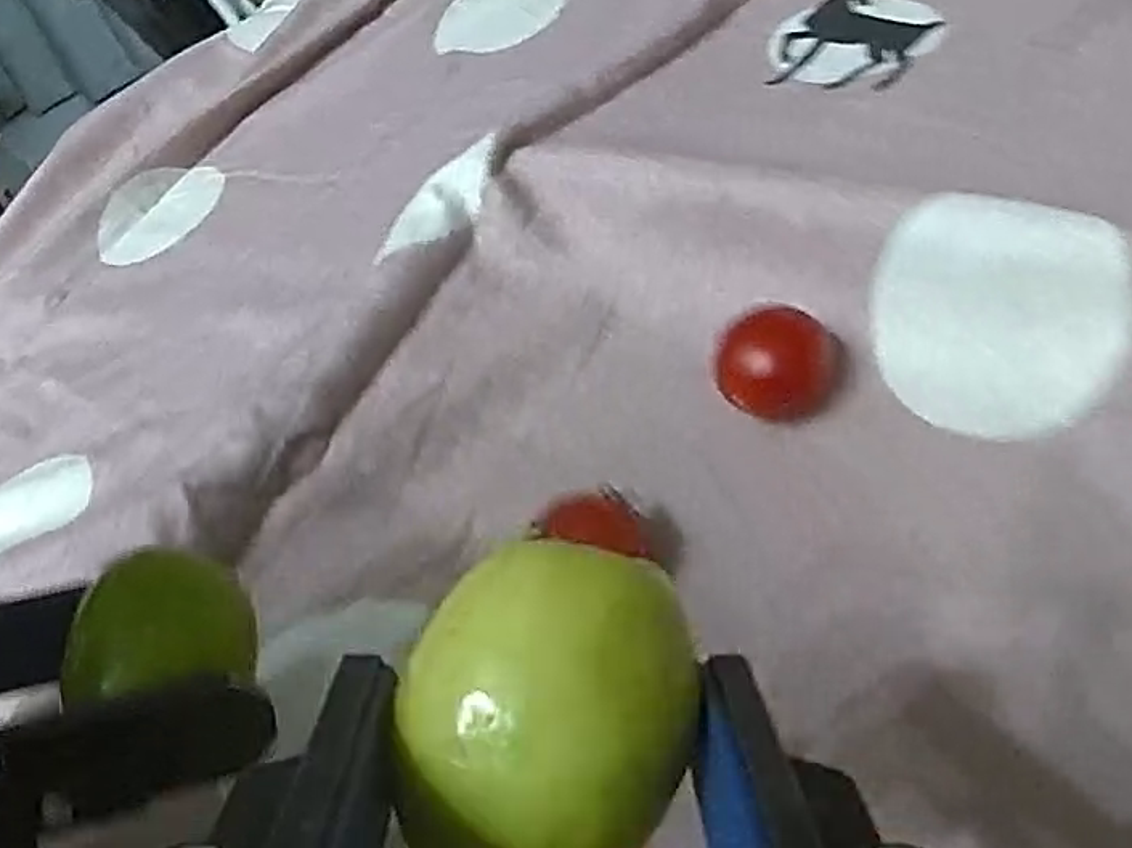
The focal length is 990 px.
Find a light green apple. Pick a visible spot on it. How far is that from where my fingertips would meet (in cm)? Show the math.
Where the fingertips would meet: at (563, 710), depth ~ 12.9 cm
Light green apple: at (551, 681), depth ~ 9.8 cm
Forward = object depth - fingertip depth = 9.8 - 12.9 = -3.1 cm
Right of the fingertips ~ -0.1 cm
Down from the fingertips ~ -1.2 cm
Distance = sqrt(forward**2 + right**2 + down**2) = sqrt((-3.1)**2 + (-0.1)**2 + (-1.2)**2) = 3.3 cm
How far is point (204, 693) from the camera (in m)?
0.141
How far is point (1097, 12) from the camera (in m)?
0.312
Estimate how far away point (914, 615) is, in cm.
20.0
